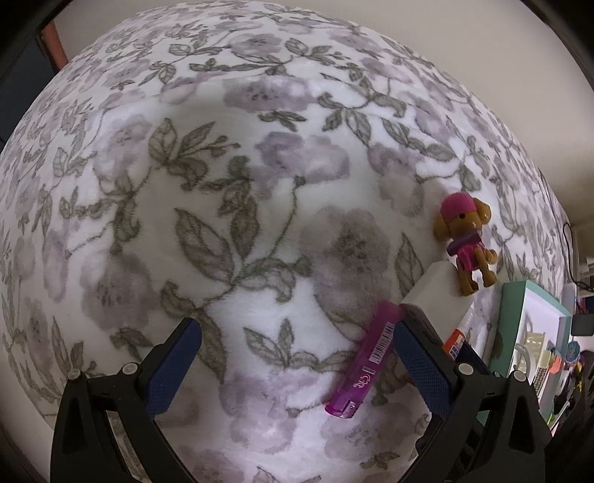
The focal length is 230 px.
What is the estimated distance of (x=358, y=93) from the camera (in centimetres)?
16.4

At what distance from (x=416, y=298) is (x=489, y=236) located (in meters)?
0.136

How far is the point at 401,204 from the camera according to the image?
15.6cm

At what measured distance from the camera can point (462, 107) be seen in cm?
20.4

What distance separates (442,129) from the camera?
17.3 cm

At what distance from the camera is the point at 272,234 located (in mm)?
139

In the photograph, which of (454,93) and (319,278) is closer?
(319,278)

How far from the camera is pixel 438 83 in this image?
0.679 feet

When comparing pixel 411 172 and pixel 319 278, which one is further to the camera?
pixel 411 172

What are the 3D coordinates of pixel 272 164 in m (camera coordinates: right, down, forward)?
(-0.016, -0.062, 0.148)

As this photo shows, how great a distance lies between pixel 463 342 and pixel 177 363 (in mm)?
186

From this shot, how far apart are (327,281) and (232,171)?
3.76 inches

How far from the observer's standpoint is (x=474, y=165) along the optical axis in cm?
18.0

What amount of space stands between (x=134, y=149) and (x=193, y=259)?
0.112 metres

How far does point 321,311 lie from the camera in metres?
0.135

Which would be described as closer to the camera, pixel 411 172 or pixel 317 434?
pixel 317 434

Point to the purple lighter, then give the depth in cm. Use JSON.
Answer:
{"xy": [366, 357], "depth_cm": 12.3}

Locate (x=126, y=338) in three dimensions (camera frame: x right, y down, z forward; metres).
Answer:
(-0.112, 0.055, 0.113)
